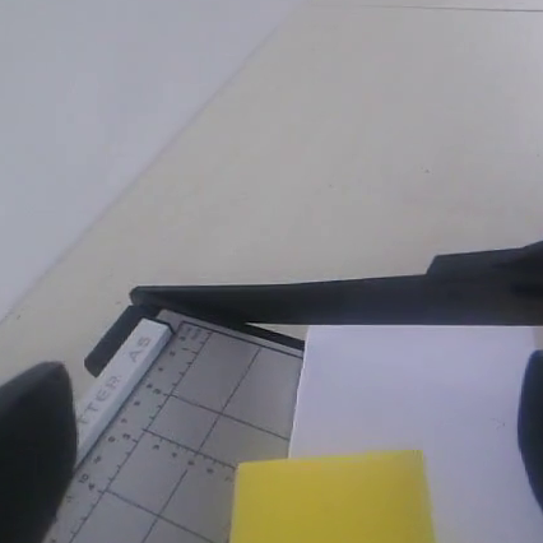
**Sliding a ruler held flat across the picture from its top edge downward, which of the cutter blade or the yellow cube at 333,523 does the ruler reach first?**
the cutter blade

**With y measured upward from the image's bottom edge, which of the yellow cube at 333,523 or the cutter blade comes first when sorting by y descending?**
the cutter blade

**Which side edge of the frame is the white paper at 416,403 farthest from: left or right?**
left

